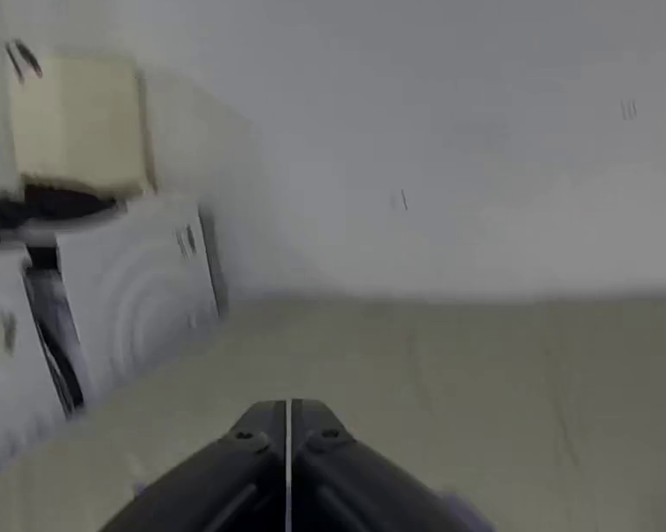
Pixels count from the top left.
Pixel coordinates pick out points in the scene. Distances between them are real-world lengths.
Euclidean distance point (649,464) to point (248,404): 678 millimeters
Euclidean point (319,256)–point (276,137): 390 millimeters
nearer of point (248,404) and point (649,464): point (649,464)
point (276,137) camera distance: 1450 millimeters
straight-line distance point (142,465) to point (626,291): 1206 millimeters
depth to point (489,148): 1234 millimeters
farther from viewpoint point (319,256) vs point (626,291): point (319,256)
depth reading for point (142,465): 728 millimeters
